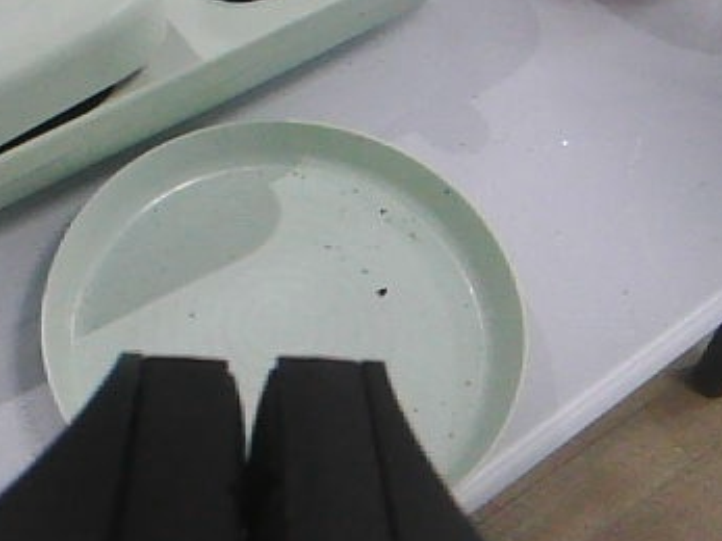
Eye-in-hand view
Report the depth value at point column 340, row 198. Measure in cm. Approx. 44.2 cm.
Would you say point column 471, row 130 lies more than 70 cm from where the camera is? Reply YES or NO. NO.
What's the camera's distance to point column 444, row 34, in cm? Approx. 50.9 cm.
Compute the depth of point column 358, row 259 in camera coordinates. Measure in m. Approx. 0.427 m.
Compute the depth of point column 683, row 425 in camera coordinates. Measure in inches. Approx. 53.0 in.
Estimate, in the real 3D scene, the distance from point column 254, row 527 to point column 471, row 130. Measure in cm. Approx. 39.8 cm.
